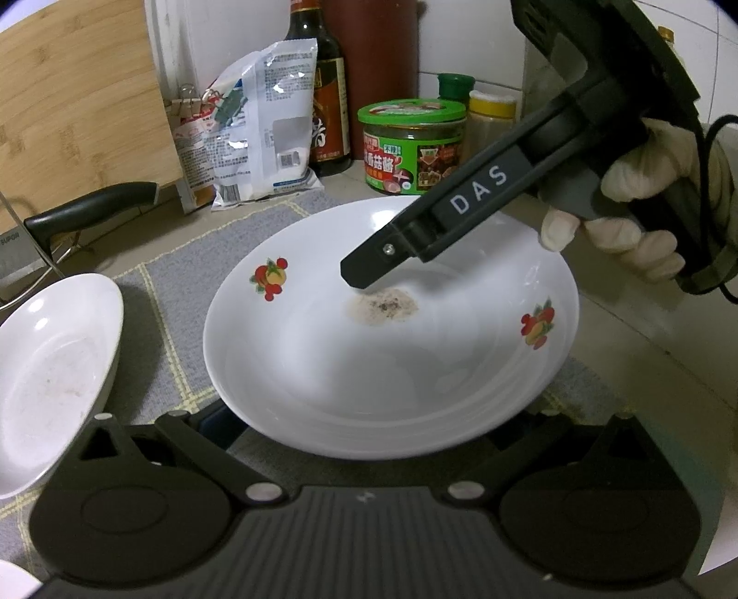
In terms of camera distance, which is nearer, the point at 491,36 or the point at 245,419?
the point at 245,419

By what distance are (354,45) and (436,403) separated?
0.351 meters

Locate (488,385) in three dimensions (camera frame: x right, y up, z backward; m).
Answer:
(0.051, -0.033, -0.133)

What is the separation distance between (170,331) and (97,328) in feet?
0.197

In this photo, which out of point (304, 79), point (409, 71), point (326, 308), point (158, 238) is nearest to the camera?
point (326, 308)

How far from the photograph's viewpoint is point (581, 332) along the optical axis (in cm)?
18.7

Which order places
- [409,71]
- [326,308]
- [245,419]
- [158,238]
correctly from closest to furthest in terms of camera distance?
[245,419] < [326,308] < [158,238] < [409,71]

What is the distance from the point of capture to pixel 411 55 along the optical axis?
320mm

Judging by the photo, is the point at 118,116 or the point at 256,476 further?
the point at 118,116

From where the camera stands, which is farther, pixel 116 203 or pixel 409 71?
pixel 409 71

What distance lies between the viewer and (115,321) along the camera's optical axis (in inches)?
6.51

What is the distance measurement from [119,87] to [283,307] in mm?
260

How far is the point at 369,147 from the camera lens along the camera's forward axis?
29.3 cm

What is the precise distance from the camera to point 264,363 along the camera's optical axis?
15.6 cm

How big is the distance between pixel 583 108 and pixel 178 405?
0.738ft

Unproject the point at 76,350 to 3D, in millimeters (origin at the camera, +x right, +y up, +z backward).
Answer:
(-207, -31, -180)

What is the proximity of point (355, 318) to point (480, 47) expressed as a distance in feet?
1.089

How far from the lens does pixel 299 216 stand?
0.285m

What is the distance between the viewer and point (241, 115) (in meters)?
0.267

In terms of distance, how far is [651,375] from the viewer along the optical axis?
157 mm

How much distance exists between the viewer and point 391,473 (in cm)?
13.4

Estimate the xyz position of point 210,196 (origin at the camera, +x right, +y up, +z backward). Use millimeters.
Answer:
(-161, 114, -319)

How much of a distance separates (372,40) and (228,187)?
0.219 metres
